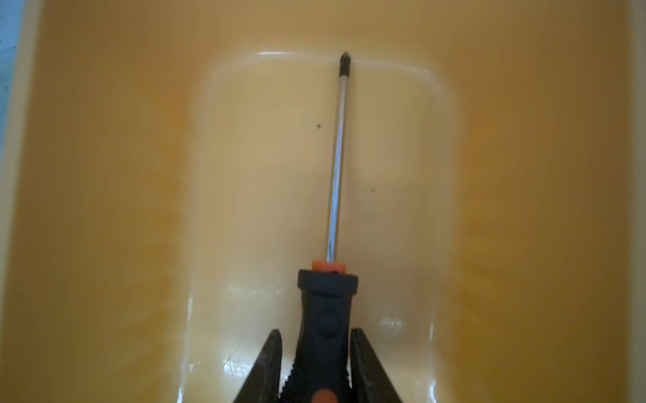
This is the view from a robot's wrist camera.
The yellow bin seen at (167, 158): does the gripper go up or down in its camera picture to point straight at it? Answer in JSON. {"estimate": "up"}
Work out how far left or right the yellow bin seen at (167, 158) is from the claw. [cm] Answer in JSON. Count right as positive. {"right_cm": -7.3}
